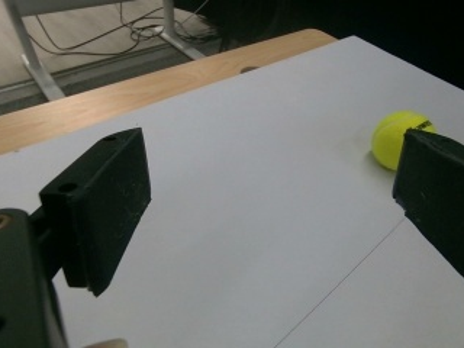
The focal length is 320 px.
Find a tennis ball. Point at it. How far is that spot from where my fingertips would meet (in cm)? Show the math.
Where the fingertips would meet: at (266, 160), depth ≈ 10.8 cm
Tennis ball: at (402, 119), depth ≈ 32.8 cm
Ahead = object depth − fingertip depth = 32.8 − 10.8 = 22.0 cm
Right of the fingertips ≈ 15.2 cm
Down from the fingertips ≈ -5.2 cm
Total distance = √(ahead² + right² + down²) = √(22.0² + 15.2² + (-5.2)²) = 27.2 cm
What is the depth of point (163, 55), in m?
1.916
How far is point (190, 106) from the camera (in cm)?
40.5
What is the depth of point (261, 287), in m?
0.247
